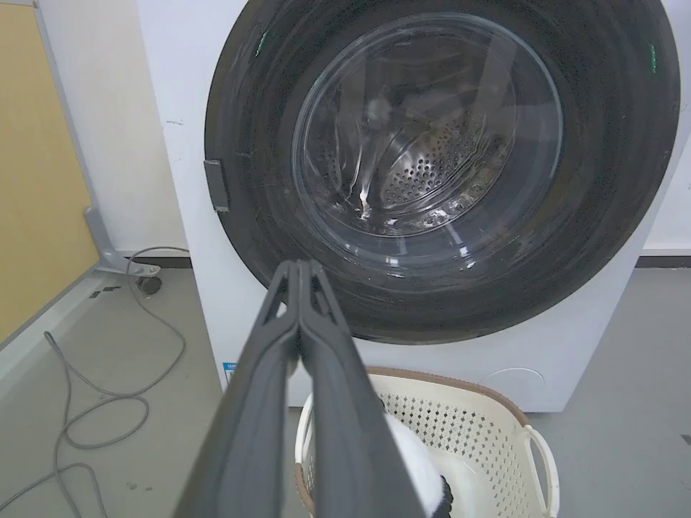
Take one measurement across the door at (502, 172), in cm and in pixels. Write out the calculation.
Real size ≈ 49.0 cm
Edge pixels: (206, 172), (664, 172)
Size in pixels = 664 - 206 = 458 px
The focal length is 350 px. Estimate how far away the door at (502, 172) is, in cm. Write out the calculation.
Depth = focal length * real size / size in pixels = 350 * 49.0 / 458 = 37.4 cm
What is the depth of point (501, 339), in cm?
53.2
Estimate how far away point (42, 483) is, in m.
0.583
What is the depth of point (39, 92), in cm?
82.7
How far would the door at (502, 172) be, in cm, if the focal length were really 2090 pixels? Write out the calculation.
Depth = focal length * real size / size in pixels = 2090 * 49.0 / 458 = 223.6 cm
